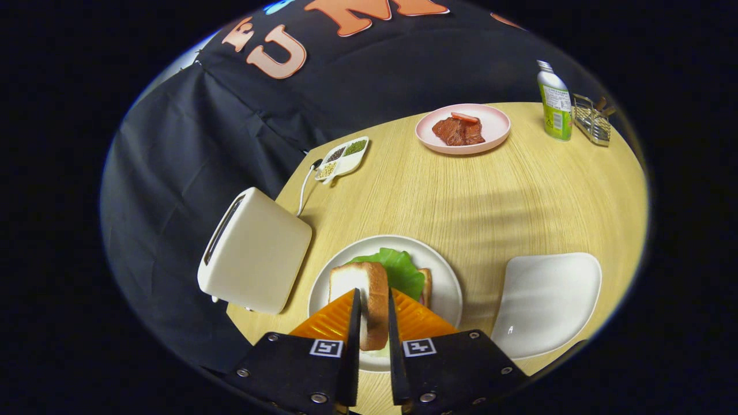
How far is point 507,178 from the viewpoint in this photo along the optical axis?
22.2 cm

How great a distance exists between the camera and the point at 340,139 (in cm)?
64.3

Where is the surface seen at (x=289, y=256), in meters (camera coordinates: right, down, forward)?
(-0.147, 0.083, 0.299)

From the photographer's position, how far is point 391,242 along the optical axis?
23.8 cm

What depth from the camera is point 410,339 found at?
0.242ft

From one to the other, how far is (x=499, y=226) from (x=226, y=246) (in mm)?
367

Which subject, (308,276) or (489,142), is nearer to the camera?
(489,142)

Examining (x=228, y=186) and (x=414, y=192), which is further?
(x=228, y=186)

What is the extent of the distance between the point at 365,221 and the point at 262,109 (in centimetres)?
95.0

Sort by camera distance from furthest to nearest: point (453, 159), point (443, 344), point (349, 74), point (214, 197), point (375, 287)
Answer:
point (214, 197)
point (349, 74)
point (453, 159)
point (375, 287)
point (443, 344)

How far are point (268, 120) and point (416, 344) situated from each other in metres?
1.11

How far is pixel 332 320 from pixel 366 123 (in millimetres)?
768

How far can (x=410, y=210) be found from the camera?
28.9 cm

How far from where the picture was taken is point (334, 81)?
504 millimetres

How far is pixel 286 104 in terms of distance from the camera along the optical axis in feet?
2.24

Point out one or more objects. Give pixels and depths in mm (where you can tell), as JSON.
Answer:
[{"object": "leafy greens", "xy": [398, 268], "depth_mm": 201}, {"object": "round white plate", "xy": [447, 285], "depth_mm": 175}, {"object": "bottle", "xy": [554, 102]}, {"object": "bread slice", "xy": [369, 302], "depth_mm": 125}, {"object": "table", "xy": [518, 190], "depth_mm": 203}, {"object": "wire rack", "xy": [592, 120]}]

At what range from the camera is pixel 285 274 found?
0.938 ft

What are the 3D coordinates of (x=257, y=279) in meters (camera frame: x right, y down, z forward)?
(-0.185, 0.117, 0.242)
